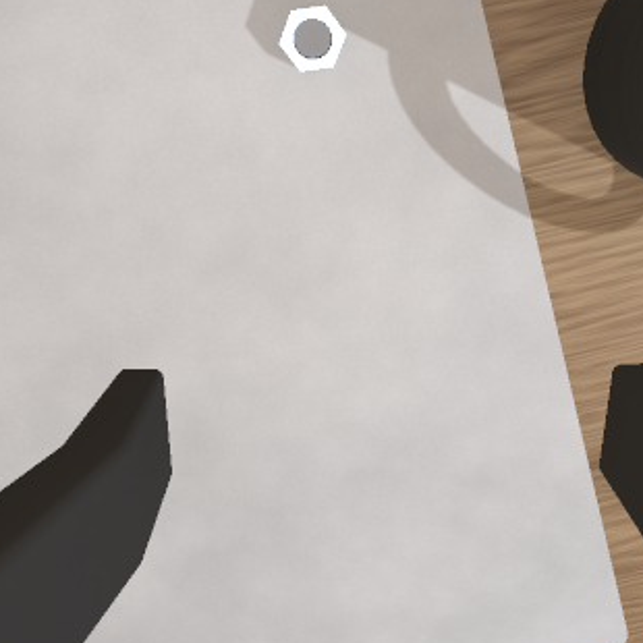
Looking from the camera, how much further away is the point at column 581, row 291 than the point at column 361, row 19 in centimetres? ~3.9 centimeters
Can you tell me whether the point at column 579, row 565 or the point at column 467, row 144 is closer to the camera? The point at column 467, row 144
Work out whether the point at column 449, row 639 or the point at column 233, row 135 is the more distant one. The point at column 449, row 639
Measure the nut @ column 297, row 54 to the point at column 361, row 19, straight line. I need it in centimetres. ~2.2 centimeters
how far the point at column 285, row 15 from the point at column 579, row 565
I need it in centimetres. ~22.4 centimeters
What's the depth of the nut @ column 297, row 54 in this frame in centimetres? ~18.2 centimeters
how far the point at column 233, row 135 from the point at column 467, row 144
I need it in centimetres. ~7.0 centimeters
